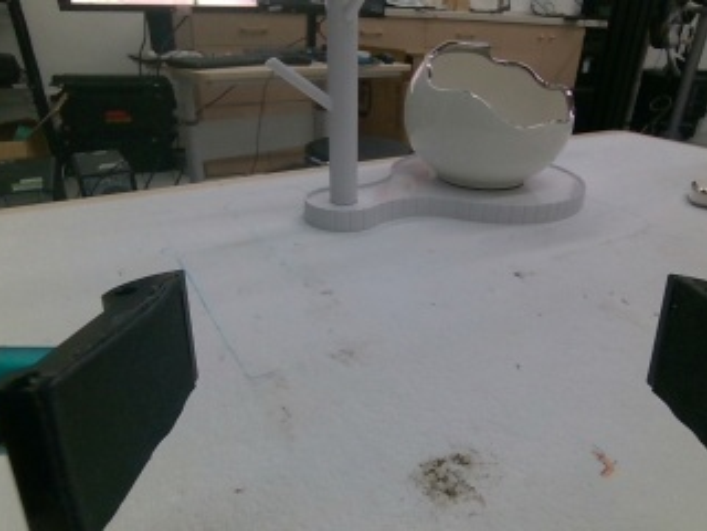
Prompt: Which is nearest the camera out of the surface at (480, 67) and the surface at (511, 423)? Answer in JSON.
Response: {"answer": "surface at (511, 423)"}

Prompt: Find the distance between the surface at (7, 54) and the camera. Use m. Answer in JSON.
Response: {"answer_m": 2.278}

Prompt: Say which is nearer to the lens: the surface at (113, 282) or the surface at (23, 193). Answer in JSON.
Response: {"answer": "surface at (113, 282)"}

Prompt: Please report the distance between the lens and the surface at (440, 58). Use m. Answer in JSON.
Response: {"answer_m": 0.389}

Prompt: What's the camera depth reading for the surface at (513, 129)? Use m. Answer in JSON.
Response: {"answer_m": 0.334}

